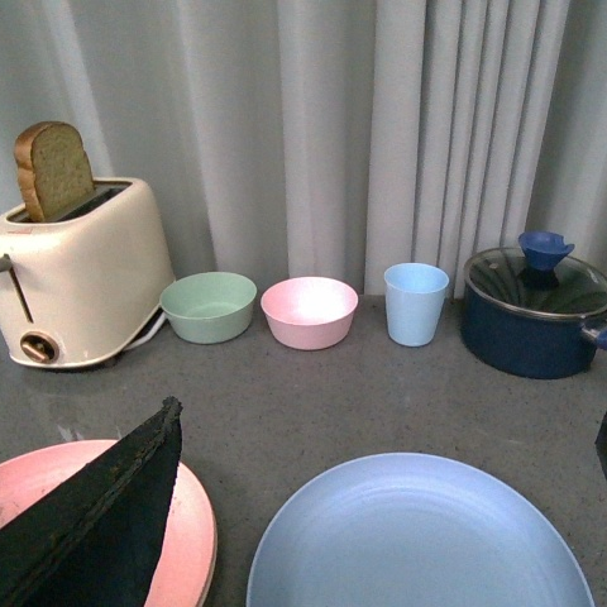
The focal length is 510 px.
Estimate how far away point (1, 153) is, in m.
0.640
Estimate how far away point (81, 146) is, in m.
0.590
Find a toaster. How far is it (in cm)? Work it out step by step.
Position in the image: (72, 283)
Edge pixels: (59, 217), (108, 360)
Apparent size = sqrt((108 - 59)^2 + (360 - 217)^2) = 151 px
Actual size ≈ 15.9 cm
Distance = focal length * actual size / apparent size = 510 * 15.9 / 151 = 53.7 cm
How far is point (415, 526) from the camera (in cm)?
38.9
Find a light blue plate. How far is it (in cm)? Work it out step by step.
Position in the image: (390, 530)
Edge pixels: (267, 529), (554, 529)
Apparent size = 554 - 267 = 287 px
Actual size ≈ 20.7 cm
Distance = focal length * actual size / apparent size = 510 * 20.7 / 287 = 36.8 cm
